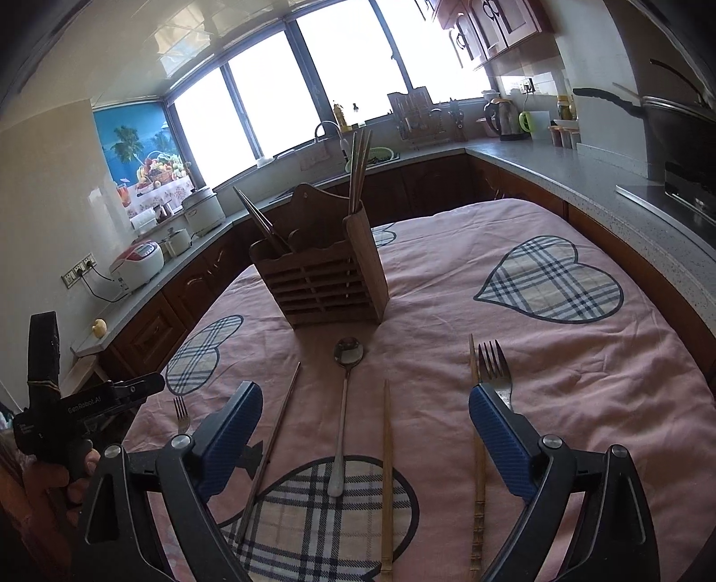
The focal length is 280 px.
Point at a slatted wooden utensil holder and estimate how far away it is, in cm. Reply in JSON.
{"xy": [331, 277], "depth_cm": 31.1}
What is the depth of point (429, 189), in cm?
132.9
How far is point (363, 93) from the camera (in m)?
1.54
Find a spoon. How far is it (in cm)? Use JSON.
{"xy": [349, 350], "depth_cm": 30.3}
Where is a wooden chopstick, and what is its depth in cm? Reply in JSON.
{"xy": [274, 431], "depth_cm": 24.1}
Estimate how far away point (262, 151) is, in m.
1.84
